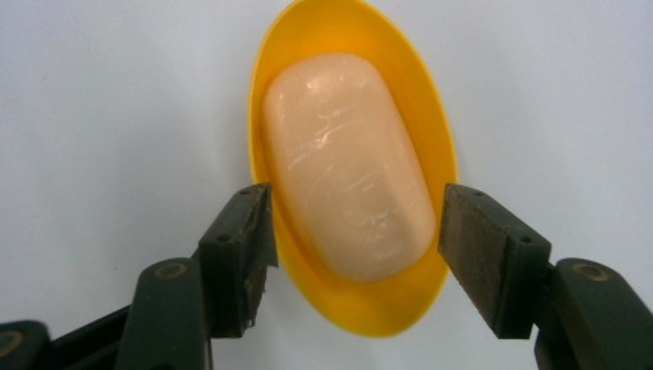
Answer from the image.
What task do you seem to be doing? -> Grasping a dish holding soap
How far from the camera would you say the yellow oval soap dish at pixel 371,310 is? -> The yellow oval soap dish at pixel 371,310 sits about 12.5 cm away.
which is deeper the point at 368,141 or the point at 646,195 -> The point at 646,195 is the more distant one.
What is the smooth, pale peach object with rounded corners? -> It looks like a bar of soap.
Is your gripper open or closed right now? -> Your gripper is open, with its two fingers apart.
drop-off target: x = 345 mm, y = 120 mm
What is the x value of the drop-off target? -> The drop-off target's x value is 345 mm.
